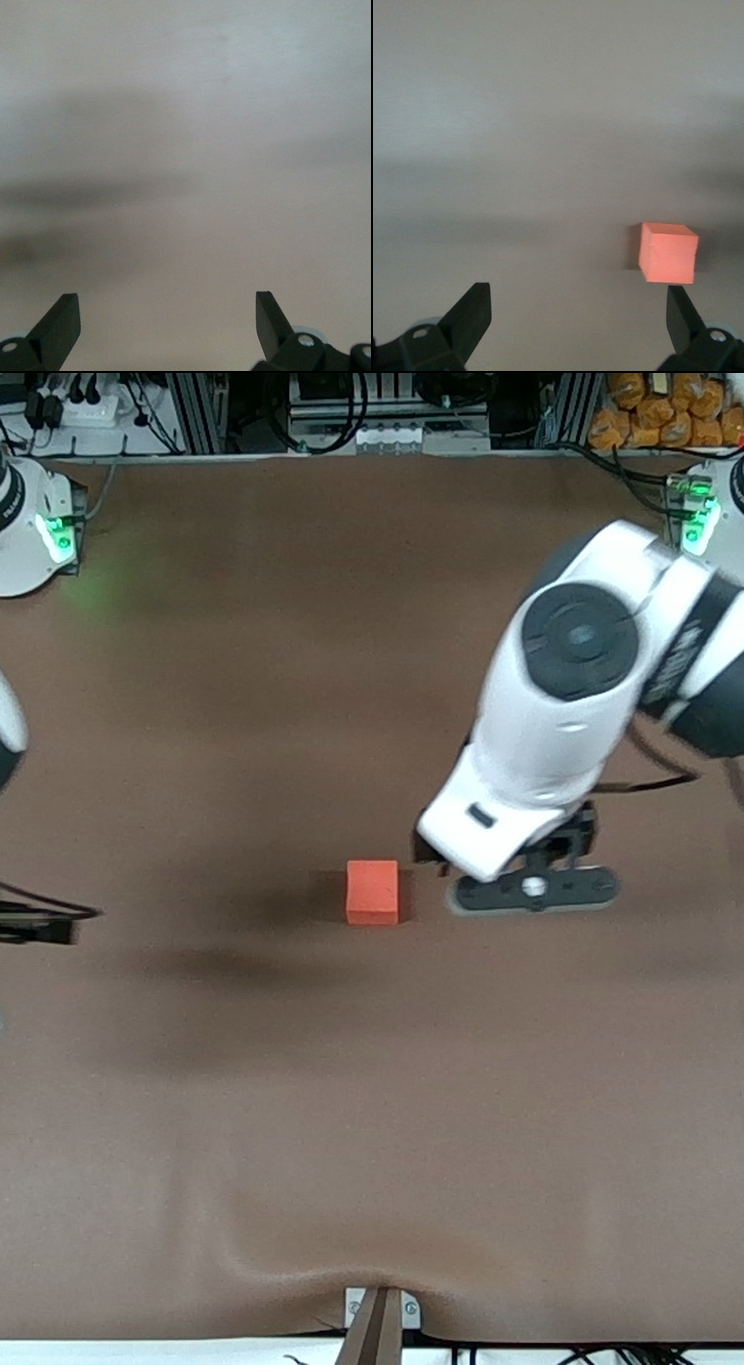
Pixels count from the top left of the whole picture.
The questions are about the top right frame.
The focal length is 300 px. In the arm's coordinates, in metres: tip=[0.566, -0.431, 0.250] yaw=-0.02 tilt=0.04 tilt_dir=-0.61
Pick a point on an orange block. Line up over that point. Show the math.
Orange block: pixel (667, 252)
Where the gripper would land: (584, 213)
Error right in the image ≈ 0.102 m
Error up in the image ≈ -0.040 m
Image right, in the arm's axes = (cos(yaw), sin(yaw)) = (cos(-0.02), sin(-0.02)) = (1.000, -0.020)
Image up, in the arm's axes = (-sin(yaw), cos(yaw)) = (0.020, 1.000)
Move = error right × image right + error up × image up = 0.102 × (1.000, -0.020) + (-0.040) × (0.020, 1.000) = (0.101, -0.042) m
Goal = tip + move = (0.566, -0.431) + (0.101, -0.042) = (0.667, -0.473) m
Length of the move = √(0.101² + (-0.042)²) = 0.109 m
Lined up before the move (within 0.02 m)? 0.109 ≥ 0.02, so no
